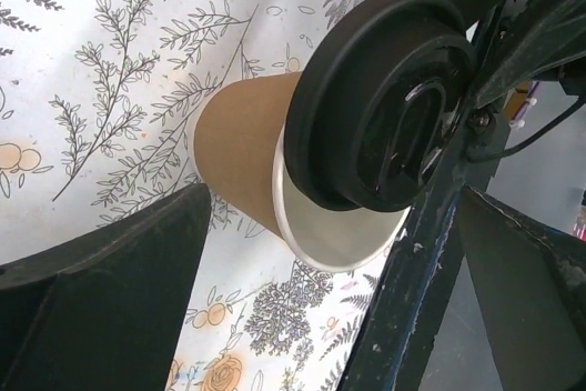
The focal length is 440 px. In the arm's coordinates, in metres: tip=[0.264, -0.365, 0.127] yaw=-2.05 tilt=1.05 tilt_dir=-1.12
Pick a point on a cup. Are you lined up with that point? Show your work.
Cup: at (236, 132)
Where the gripper would land if it went straight down: (330, 194)
Error right in the picture ≈ -0.004 m
Error up in the picture ≈ 0.018 m
Picture right, in the arm's axes = (cos(yaw), sin(yaw)) = (cos(-2.05), sin(-2.05)) = (-0.461, -0.887)
Picture up, in the arm's axes = (-sin(yaw), cos(yaw)) = (0.887, -0.461)
Move = error right × picture right + error up × picture up = -0.004 × (-0.461, -0.887) + 0.018 × (0.887, -0.461) = (0.018, -0.005) m
Target = tip + move = (0.264, -0.365) + (0.018, -0.005) = (0.282, -0.370) m
Distance to move = √(0.018² + (-0.005)²) = 0.019 m
Lined up (within 0.02 m)? 0.019 < 0.02, so yes
